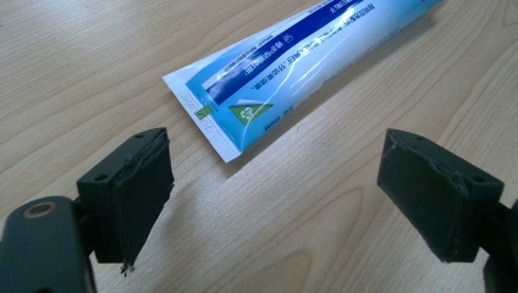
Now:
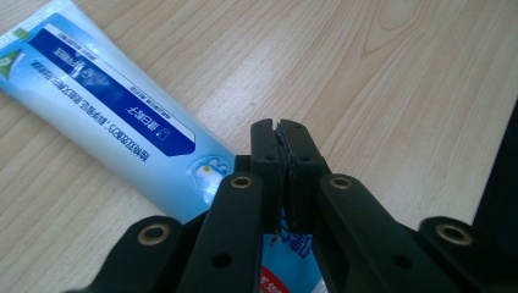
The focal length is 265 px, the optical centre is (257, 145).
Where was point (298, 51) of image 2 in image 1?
[444, 17]
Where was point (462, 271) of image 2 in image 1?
on the gripper
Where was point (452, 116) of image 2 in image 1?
out of view
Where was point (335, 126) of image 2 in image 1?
[485, 72]
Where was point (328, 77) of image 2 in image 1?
[473, 37]
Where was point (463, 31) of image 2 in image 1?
out of view
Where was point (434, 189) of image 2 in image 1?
out of view
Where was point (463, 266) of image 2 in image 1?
on the gripper
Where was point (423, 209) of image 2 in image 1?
out of view
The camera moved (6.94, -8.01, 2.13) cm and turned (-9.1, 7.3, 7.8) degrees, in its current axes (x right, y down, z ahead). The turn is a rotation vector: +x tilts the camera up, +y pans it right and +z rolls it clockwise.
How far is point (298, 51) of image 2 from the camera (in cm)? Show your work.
Same point in image 1: (444, 17)
Lens distortion: small
Without the rotation = (444, 17) rotated by (9.1, -7.3, -7.8) degrees = (391, -50)
Shift in y = -50 − 51 = -101 px
Pixels from centre = -50 − 145 = -195 px
Depth = (focal length × move down − pixels from centre × move ahead) ÷ shift = (265 × (-8.01) − (-195) × 2.13) ÷ (-101) = (-2122.65 − (-415.35)) ÷ (-101) = -1707.3 ÷ (-101) = 16.9 cm
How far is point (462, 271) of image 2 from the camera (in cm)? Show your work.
Same point in image 1: it moves with the camera, so can't triangulate
Depth ≈ 5.1 cm
